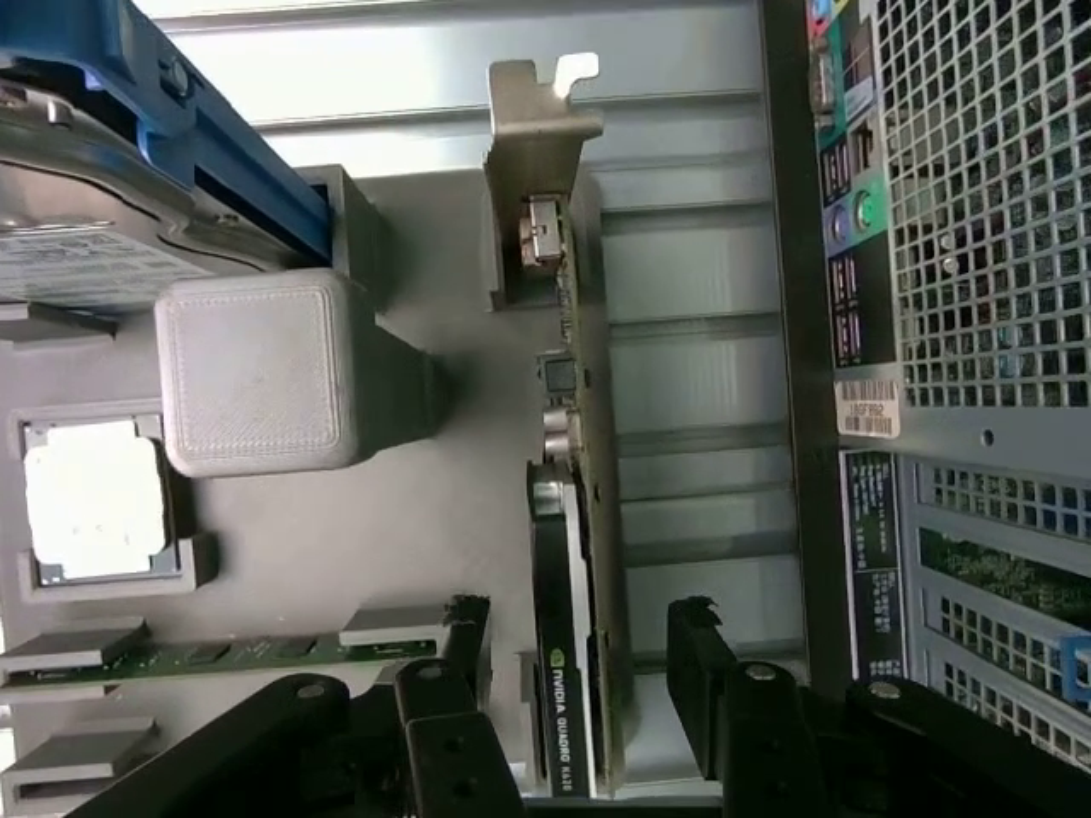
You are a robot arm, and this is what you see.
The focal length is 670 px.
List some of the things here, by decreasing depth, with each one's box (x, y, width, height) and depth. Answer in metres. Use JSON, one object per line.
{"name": "green RAM stick", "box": [0, 634, 436, 61], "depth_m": 0.215}
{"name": "metal hard drive", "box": [0, 78, 305, 236], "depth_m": 0.127}
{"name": "gray plastic box", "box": [155, 269, 281, 208], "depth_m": 0.093}

